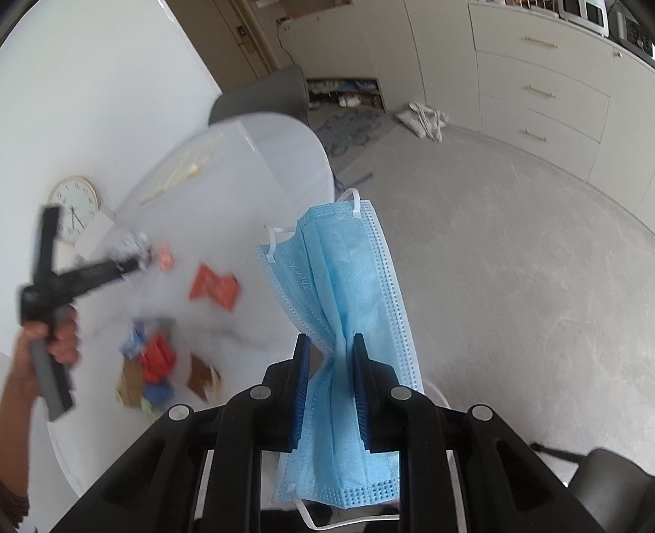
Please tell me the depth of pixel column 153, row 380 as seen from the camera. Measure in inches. That's 10.6 inches.
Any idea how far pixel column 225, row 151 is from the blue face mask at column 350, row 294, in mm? That's roughly 657 millimetres.
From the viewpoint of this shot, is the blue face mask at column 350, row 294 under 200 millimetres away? Yes
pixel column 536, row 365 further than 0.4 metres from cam Yes
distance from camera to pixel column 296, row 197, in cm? Somewhere near 40.9 centimetres.
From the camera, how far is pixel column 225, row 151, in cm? Estimated at 62.8 centimetres.
